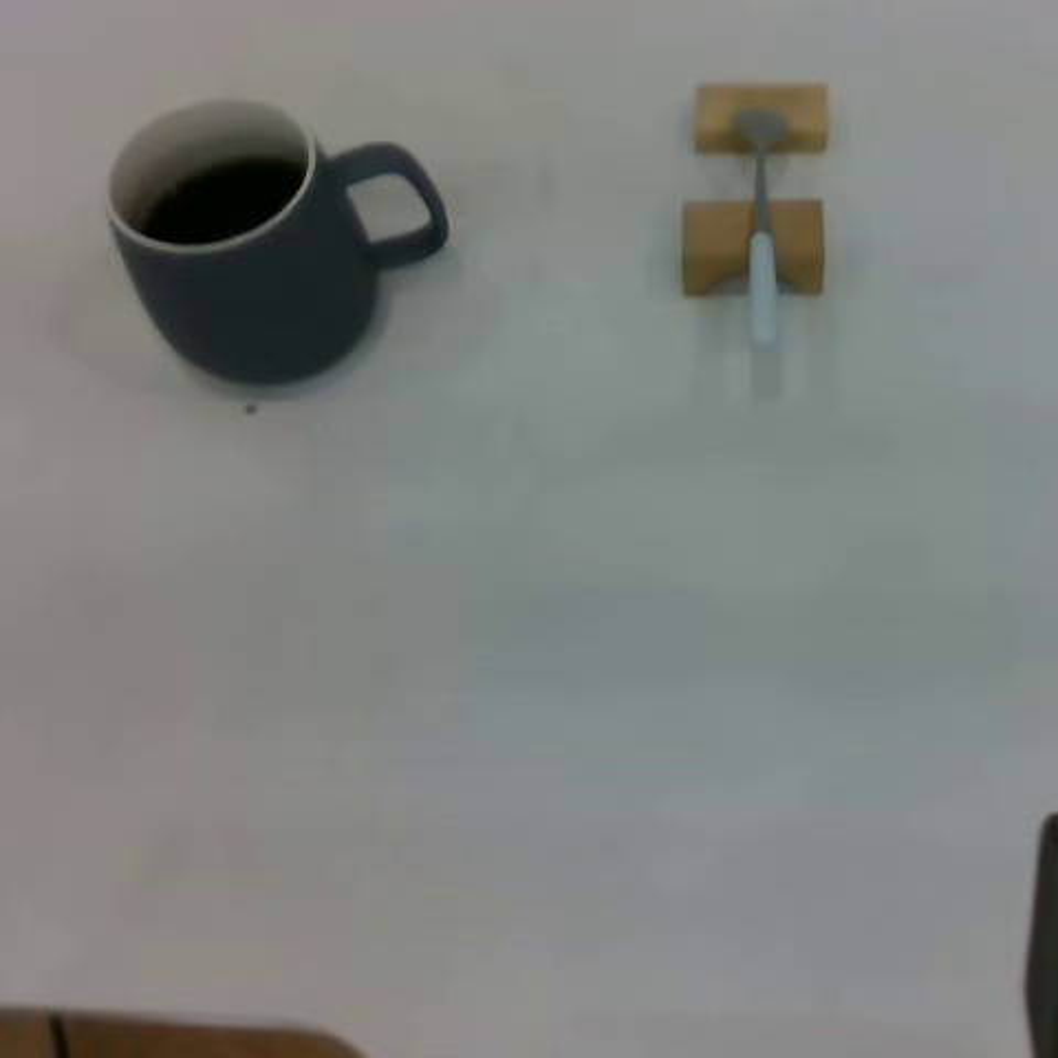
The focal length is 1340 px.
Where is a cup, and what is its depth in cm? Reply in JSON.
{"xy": [232, 276], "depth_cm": 50.6}
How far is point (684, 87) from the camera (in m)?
0.649
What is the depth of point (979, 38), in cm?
66.3
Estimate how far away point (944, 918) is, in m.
0.461
